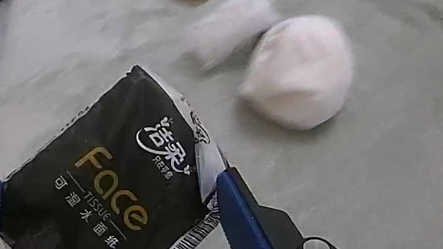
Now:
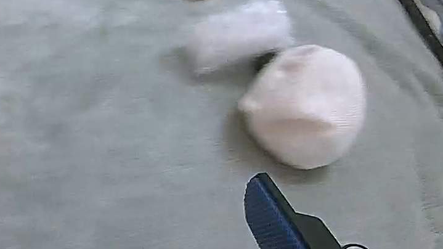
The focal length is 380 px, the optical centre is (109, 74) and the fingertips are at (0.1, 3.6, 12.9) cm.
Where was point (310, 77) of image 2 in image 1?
[285, 54]
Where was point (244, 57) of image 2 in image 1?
[237, 46]
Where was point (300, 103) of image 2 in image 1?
[281, 80]
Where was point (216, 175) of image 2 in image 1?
[231, 153]
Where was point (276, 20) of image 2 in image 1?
[253, 6]
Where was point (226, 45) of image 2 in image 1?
[217, 42]
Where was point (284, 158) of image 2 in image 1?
[289, 123]
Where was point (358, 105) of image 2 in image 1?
[344, 62]
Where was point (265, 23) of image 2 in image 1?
[245, 11]
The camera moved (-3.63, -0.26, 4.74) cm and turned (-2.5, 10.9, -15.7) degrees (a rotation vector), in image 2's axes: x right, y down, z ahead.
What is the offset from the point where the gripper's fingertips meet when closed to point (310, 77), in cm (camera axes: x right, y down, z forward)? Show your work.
In image 1: (285, 54)
Lens distortion: significant, but it mostly cancels in the depth
Without the rotation = (285, 54) rotated by (2.5, -10.9, 15.7) degrees = (205, 75)
Shift in x = 205 - 310 = -105 px
Pixels from centre = 205 - 109 = 96 px
Depth = (focal length * move right - pixels from centre * move ahead) / shift = (380 * (-3.63) - 96 * 4.74) / (-105) = (-1379.4 - 455.04) / (-105) = -1834.44 / (-105) = 17.5 cm
Right of the camera: about 10.3 cm
Down from the camera: about 0.2 cm
Offset = (right, down, depth) - fingertips = (10.3, 0.2, 17.5) - (0.1, 3.6, 12.9) = (10.2, -3.4, 4.6) cm
If I closed now, would that point be between the fingertips? no
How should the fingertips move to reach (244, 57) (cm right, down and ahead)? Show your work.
In image 1: (237, 46)
Lens distortion: small
Without the rotation = (237, 46) rotated by (2.5, -10.9, 15.7) degrees = (166, 56)
Shift in x = 166 - 244 = -78 px
Pixels from centre = 166 - 109 = 57 px
Depth = (focal length * move right - pixels from centre * move ahead) / shift = (380 * (-3.63) - 57 * 4.74) / (-78) = (-1379.4 - 270.18) / (-78) = -1649.58 / (-78) = 21.1 cm
Right of the camera: about 7.9 cm
Down from the camera: about -1.0 cm
Offset = (right, down, depth) - fingertips = (7.9, -1.0, 21.1) - (0.1, 3.6, 12.9) = (7.8, -4.6, 8.2) cm
If I closed now, would that point be between the fingertips? no
